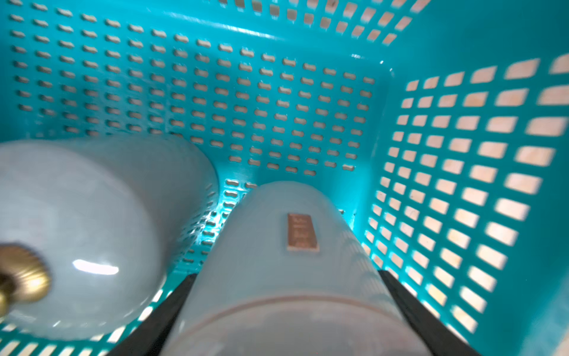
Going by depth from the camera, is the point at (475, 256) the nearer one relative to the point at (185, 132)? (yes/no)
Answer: yes
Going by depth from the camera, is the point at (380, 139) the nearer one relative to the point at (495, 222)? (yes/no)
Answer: no
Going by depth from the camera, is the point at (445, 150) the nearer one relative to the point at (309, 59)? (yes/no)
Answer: yes
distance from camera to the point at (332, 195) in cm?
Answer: around 17 cm
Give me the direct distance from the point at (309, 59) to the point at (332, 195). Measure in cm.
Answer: around 10 cm
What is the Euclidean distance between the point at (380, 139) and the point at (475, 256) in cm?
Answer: around 9 cm
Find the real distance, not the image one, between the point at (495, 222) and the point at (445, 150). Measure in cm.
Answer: around 4 cm
